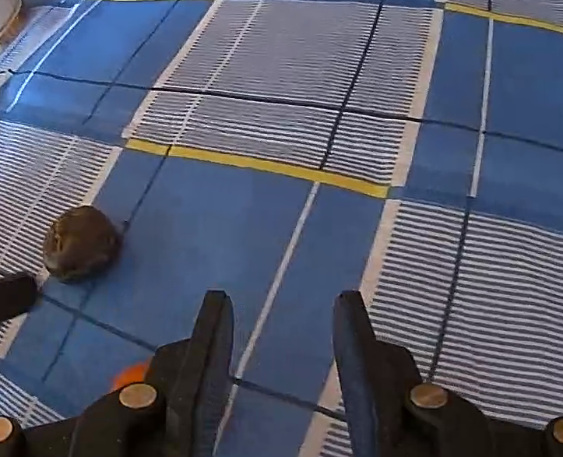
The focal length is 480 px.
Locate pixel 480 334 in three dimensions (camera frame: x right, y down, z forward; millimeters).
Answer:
(84, 47, 189)

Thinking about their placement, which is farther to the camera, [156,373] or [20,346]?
[20,346]

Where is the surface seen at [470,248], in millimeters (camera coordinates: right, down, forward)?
(87, 11, 209)

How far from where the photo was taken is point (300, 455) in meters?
0.179

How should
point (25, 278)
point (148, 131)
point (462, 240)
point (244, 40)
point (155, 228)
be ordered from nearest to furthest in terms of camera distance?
1. point (25, 278)
2. point (462, 240)
3. point (155, 228)
4. point (148, 131)
5. point (244, 40)

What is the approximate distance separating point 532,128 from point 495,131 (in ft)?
0.072

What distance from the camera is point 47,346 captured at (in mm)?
227

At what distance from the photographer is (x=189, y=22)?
1.142 feet

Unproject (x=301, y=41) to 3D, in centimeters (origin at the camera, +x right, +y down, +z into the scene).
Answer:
(1.4, -12.5, 30.6)

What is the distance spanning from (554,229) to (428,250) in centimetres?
6.4

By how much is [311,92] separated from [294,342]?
15.1cm

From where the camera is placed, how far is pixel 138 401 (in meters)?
0.078

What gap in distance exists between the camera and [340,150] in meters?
0.254

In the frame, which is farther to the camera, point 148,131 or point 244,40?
point 244,40

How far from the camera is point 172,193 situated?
0.865 ft

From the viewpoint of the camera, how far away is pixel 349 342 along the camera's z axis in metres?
0.100

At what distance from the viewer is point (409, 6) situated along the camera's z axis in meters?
0.301

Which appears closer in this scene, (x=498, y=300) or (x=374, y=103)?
(x=498, y=300)

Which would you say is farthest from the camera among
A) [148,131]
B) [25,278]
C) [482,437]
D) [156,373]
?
[148,131]

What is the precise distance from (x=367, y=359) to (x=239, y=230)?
0.156m

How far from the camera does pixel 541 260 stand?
0.648ft

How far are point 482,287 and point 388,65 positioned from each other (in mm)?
151
